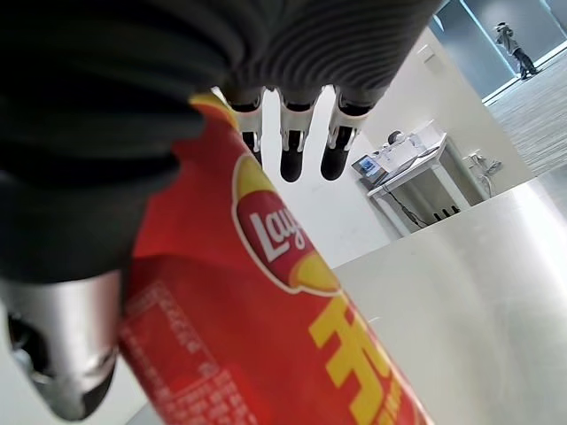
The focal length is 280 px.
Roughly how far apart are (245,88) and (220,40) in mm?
52

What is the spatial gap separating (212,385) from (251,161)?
60mm

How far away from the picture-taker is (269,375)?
66 millimetres

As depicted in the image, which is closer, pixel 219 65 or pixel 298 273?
pixel 219 65

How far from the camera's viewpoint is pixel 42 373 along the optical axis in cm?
6.1

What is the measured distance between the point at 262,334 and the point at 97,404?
0.156ft

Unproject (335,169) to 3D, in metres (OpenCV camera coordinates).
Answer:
(0.043, -0.038, 0.186)

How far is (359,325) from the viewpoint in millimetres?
80

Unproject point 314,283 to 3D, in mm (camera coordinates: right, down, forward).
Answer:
(12, 16, 78)

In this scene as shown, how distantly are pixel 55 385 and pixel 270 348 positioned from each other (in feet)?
0.16

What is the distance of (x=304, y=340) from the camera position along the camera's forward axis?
0.07m

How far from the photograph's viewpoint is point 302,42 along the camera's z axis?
67 millimetres

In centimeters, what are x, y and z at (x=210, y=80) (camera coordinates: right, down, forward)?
(-1.2, -3.0, 5.7)

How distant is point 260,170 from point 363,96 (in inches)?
2.13

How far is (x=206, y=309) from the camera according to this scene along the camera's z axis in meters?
0.07

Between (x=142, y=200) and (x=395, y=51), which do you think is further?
(x=395, y=51)

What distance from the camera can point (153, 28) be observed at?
4.3 cm

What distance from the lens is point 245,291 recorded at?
71 millimetres

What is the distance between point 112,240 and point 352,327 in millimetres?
64

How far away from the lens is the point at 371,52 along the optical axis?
0.243 feet
